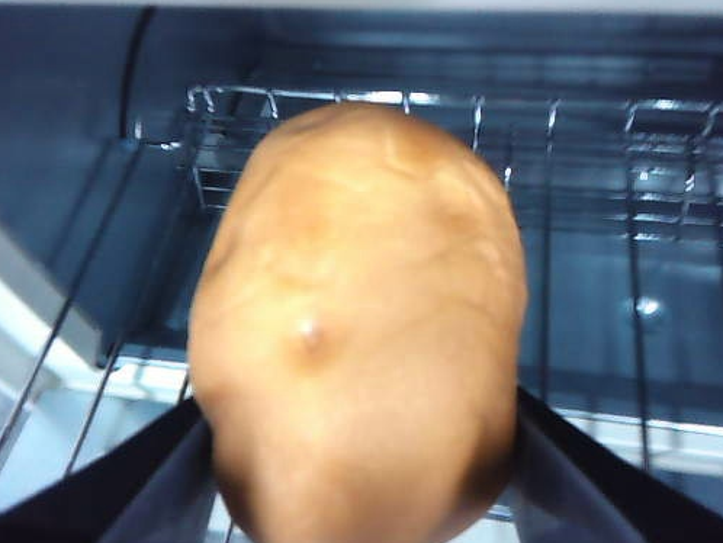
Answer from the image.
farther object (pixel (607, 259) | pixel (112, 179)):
pixel (607, 259)
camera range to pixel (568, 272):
0.237 m
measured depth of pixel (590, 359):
0.212 m
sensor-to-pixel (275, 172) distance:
0.106 m
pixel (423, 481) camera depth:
0.093 m
